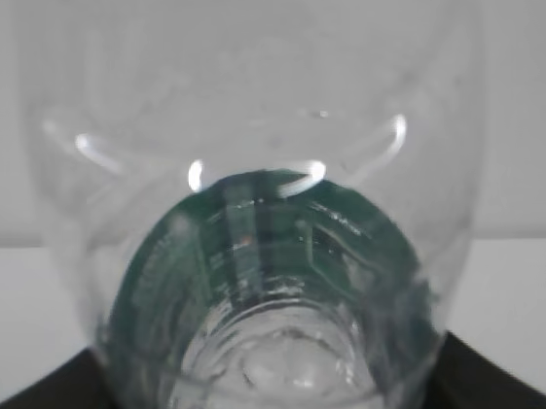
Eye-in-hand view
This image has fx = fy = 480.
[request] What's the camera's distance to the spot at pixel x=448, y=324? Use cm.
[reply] 38 centimetres
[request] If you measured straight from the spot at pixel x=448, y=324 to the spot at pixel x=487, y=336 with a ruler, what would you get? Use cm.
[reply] 3 centimetres
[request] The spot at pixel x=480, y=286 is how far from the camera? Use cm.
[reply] 42 centimetres
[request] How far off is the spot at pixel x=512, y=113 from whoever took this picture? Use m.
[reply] 0.44 metres
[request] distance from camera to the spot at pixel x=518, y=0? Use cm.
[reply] 39 centimetres
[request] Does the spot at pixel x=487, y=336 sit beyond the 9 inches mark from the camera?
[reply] Yep
